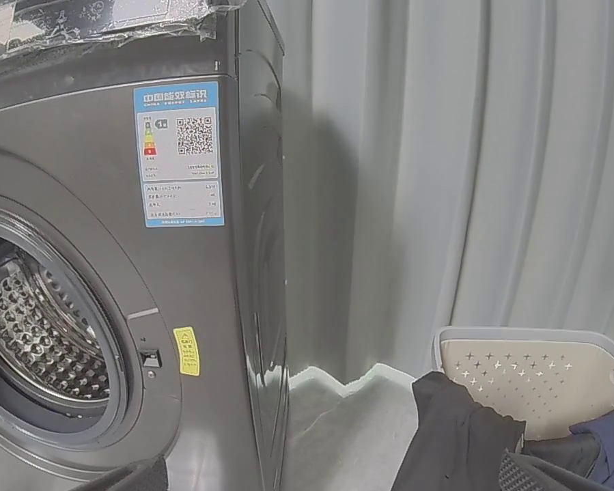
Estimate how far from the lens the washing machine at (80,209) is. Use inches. roughly 11.2 inches
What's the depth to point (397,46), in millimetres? roughly 744 millimetres
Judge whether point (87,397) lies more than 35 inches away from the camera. nope
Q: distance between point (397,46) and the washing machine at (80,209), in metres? roughly 0.742 metres
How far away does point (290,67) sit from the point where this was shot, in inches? roughly 28.8 inches
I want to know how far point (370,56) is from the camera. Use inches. roughly 27.3 inches
